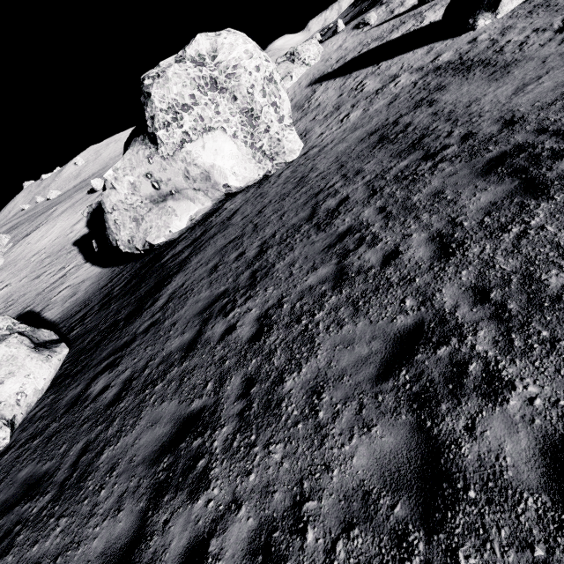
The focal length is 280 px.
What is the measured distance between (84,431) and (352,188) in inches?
411

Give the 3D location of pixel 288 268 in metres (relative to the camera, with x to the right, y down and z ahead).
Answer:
(0.18, -0.38, 7.82)

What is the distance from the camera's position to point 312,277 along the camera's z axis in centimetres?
691

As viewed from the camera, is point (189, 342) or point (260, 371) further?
point (189, 342)

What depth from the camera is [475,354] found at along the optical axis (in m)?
3.65

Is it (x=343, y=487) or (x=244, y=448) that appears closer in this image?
(x=343, y=487)

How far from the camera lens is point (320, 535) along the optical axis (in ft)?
9.77

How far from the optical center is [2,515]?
18.7 feet

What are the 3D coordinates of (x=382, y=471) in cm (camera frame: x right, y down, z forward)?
(112, 212, 316)

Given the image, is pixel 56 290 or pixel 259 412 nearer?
pixel 259 412

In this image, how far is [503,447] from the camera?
2830 mm

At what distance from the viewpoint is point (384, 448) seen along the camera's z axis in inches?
130

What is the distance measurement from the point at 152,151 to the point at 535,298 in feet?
55.2

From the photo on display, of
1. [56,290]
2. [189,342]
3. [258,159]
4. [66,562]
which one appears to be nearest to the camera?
[66,562]

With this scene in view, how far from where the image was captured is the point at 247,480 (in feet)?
12.5

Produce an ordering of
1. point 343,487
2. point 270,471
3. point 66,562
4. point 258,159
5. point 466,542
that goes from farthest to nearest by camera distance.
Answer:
point 258,159 → point 66,562 → point 270,471 → point 343,487 → point 466,542

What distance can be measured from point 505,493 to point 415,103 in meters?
16.2

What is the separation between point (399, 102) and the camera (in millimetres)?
15211

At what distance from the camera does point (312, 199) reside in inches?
434

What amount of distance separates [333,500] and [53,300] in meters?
30.4

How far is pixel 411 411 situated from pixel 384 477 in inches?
32.4

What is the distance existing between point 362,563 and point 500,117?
11.3 m

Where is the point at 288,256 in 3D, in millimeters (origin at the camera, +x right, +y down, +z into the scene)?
(197, -775, 8406)
